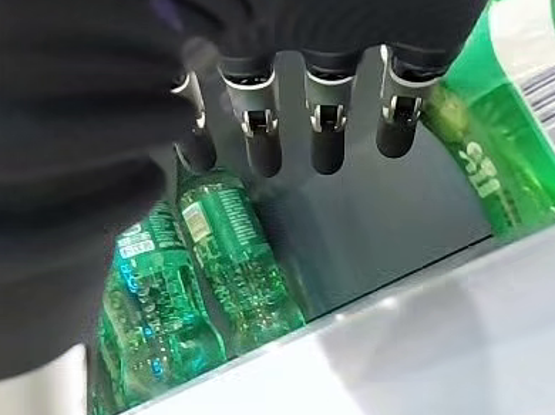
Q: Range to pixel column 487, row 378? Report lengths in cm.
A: Approximately 10.1 cm.
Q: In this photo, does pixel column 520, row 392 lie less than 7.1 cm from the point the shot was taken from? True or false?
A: False.
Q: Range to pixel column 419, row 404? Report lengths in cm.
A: Estimated at 11.2 cm.
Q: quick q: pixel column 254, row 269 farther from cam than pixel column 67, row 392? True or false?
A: True.
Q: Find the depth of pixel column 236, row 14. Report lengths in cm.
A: Estimated at 6.3 cm.
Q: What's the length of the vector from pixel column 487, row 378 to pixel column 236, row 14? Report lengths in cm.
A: It comes to 9.3 cm.
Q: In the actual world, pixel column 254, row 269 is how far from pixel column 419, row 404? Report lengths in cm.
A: It comes to 23.4 cm.
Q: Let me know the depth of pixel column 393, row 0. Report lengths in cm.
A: About 6.7 cm.
